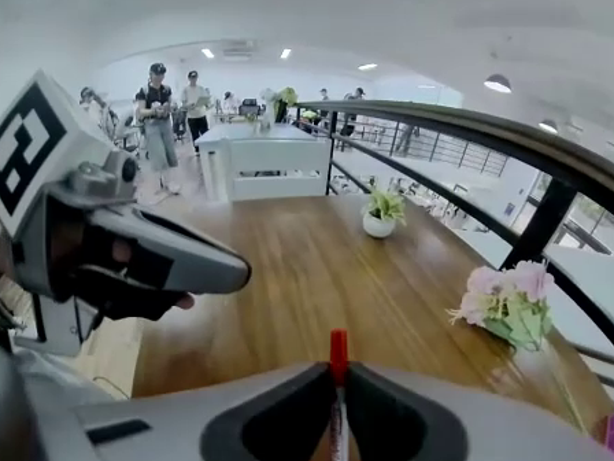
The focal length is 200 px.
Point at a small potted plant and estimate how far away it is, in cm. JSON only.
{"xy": [383, 209], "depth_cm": 36.3}
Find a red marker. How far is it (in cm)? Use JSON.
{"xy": [340, 353], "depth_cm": 11.0}
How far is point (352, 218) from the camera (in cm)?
44.9
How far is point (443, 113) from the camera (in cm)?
47.0
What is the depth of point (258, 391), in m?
0.068
